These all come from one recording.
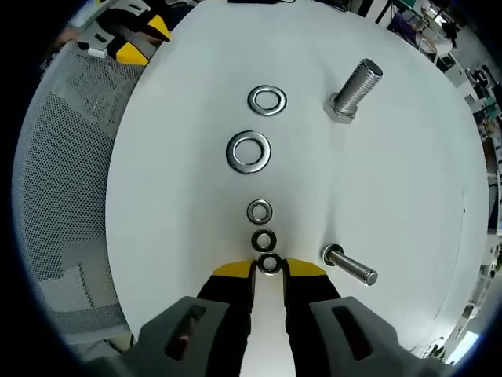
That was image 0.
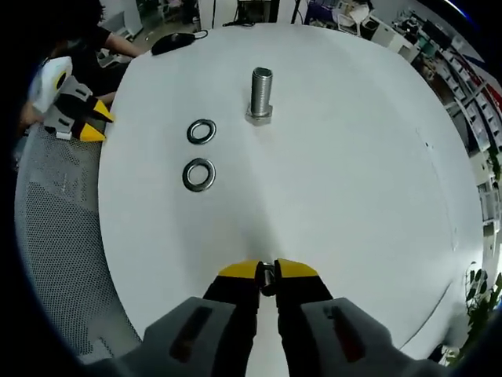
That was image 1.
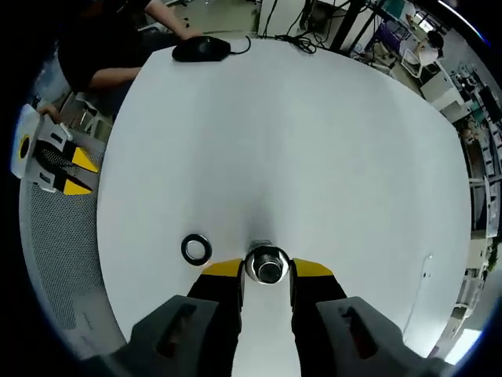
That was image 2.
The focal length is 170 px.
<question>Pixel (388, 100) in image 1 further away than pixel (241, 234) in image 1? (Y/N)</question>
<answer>Y</answer>
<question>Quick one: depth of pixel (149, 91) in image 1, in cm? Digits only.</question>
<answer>19.8</answer>
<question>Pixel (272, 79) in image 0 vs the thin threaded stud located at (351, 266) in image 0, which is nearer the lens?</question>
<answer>thin threaded stud located at (351, 266) in image 0</answer>
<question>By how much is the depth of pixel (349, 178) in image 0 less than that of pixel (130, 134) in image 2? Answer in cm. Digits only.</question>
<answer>4.9</answer>
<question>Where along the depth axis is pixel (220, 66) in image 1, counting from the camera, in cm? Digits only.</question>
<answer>21.7</answer>
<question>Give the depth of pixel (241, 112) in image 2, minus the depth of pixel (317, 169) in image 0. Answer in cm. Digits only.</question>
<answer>6.7</answer>
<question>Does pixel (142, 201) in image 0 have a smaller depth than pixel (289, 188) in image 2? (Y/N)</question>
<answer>Y</answer>
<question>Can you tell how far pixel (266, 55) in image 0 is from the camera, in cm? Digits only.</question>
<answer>14.6</answer>
